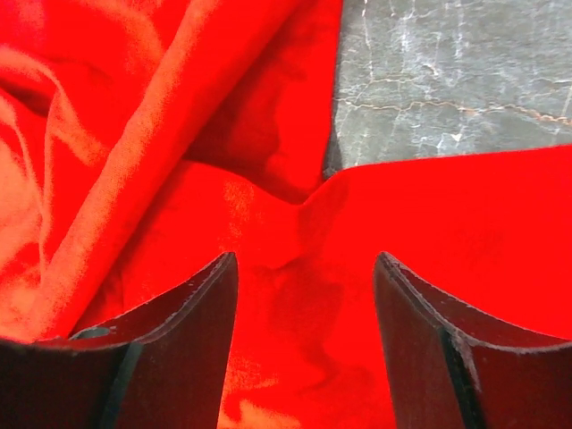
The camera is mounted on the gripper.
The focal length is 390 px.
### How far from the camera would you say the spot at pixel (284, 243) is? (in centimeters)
It's 16.1 centimeters away.

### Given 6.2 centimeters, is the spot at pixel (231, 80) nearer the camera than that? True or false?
False.

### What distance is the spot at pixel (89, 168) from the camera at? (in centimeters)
About 19.5 centimeters from the camera.

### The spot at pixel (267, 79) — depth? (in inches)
6.8 inches, roughly.

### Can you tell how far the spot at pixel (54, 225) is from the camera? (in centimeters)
19.6 centimeters, roughly.

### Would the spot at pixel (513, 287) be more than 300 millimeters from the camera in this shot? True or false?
False.

